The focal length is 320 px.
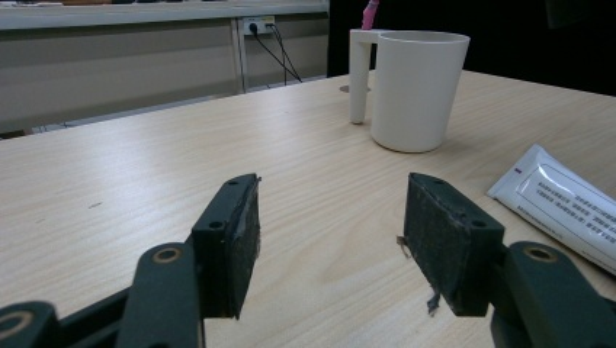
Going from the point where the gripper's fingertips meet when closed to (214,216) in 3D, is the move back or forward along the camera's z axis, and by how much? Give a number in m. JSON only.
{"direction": "back", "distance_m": 0.038}

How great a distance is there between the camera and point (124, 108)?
1.328 metres

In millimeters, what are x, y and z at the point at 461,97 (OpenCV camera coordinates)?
(212, -107, 436)

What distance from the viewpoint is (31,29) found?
3.496 feet

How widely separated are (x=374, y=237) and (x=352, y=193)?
1.90 inches

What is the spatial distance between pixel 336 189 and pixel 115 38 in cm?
134.8

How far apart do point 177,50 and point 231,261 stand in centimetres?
150.3

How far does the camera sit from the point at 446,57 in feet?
0.804

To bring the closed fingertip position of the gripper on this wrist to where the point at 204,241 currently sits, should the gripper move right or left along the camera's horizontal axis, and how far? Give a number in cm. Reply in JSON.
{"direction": "left", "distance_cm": 3.3}

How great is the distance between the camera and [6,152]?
30.1 centimetres

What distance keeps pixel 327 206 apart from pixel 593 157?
254 mm

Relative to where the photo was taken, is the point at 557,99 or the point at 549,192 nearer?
the point at 549,192

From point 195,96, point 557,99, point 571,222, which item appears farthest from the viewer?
point 195,96

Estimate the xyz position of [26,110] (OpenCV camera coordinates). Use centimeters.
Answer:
(-103.0, -23.4, 114.7)

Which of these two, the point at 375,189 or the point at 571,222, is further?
the point at 375,189

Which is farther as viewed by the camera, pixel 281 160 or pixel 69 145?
pixel 69 145

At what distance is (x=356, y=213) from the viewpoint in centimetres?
21.4

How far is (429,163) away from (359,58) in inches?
4.95

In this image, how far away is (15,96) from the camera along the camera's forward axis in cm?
111.3

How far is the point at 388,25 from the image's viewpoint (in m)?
1.186

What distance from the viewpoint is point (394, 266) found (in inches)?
6.84

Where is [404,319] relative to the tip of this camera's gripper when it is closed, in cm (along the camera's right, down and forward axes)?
(3.5, 6.0, 3.1)

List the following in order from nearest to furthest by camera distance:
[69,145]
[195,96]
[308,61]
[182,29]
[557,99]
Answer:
[69,145]
[557,99]
[182,29]
[195,96]
[308,61]

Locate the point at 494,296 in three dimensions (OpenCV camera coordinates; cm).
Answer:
(4.2, 2.7, 7.0)

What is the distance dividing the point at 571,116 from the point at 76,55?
57.63 inches

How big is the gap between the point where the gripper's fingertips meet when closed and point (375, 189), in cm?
13.3

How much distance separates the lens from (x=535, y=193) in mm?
198
